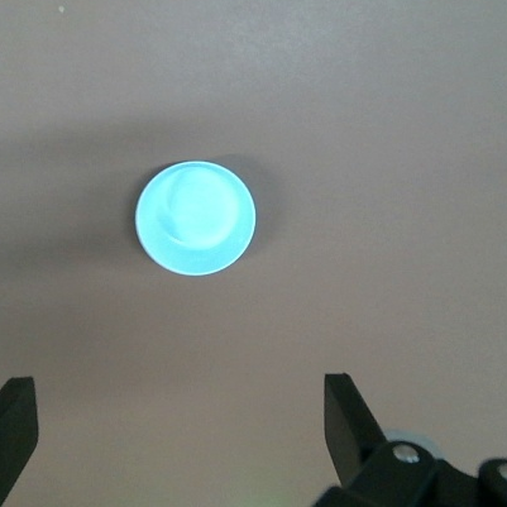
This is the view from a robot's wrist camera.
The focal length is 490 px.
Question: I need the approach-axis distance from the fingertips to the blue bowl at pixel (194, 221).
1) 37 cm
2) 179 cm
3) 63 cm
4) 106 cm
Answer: 1

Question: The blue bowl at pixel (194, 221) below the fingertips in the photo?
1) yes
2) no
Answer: 2

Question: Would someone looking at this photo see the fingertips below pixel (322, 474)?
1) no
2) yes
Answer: 1

